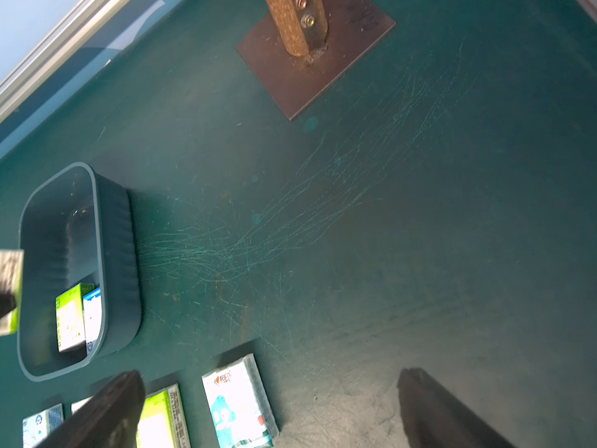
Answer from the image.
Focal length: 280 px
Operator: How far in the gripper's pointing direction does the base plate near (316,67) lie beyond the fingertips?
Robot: about 31.3 centimetres
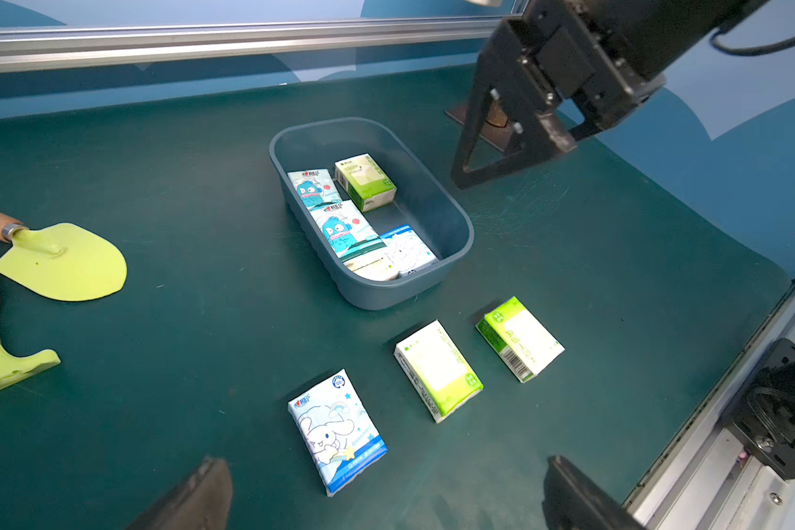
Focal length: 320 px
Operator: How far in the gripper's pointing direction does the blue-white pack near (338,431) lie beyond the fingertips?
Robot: about 10.6 centimetres
